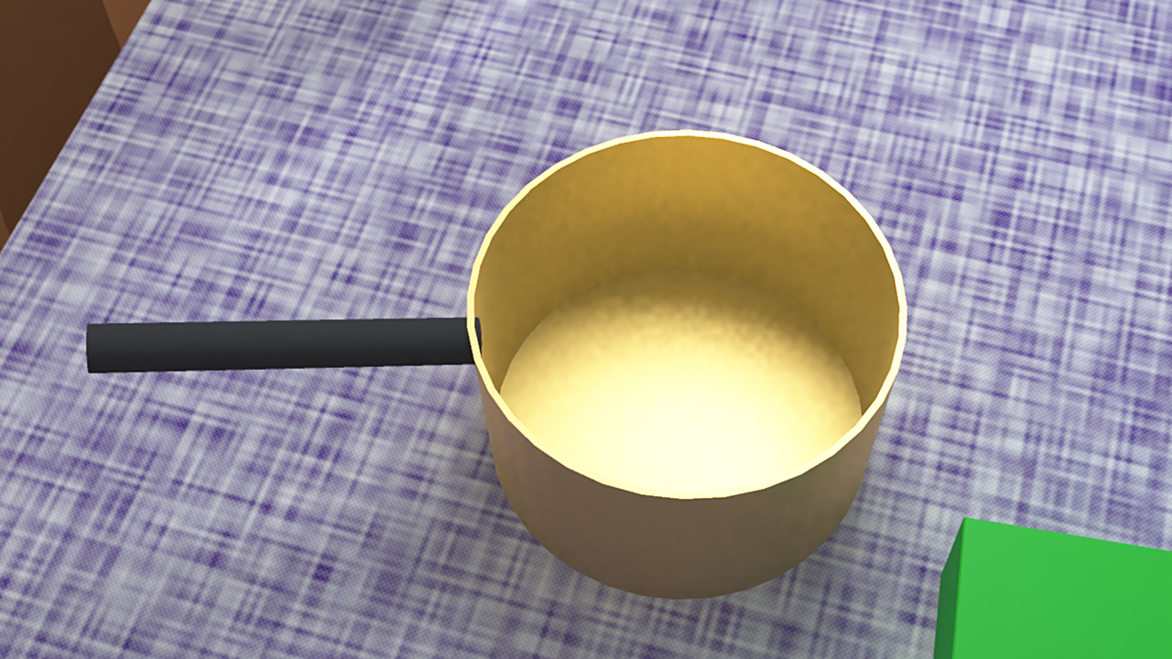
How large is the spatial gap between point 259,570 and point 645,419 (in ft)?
0.68

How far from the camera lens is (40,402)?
0.87 meters

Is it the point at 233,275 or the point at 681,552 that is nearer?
the point at 681,552

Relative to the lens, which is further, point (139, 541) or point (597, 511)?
point (139, 541)

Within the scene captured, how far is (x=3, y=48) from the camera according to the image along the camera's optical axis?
1458 mm

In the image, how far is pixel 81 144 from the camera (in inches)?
37.72

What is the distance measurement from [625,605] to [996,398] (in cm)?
22.4

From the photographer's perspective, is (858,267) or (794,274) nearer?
(858,267)

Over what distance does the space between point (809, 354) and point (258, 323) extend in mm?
295

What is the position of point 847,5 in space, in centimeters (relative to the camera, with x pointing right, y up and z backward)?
(15.9, 19.6, -100.4)

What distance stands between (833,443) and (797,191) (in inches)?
5.13

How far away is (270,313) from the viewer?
0.89 meters

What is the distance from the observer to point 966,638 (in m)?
0.72

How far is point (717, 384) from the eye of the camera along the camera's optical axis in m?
0.86

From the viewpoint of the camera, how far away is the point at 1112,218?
0.92m

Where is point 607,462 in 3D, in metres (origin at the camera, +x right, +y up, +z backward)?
(0.011, -0.067, -0.836)

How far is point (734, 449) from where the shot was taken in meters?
0.84
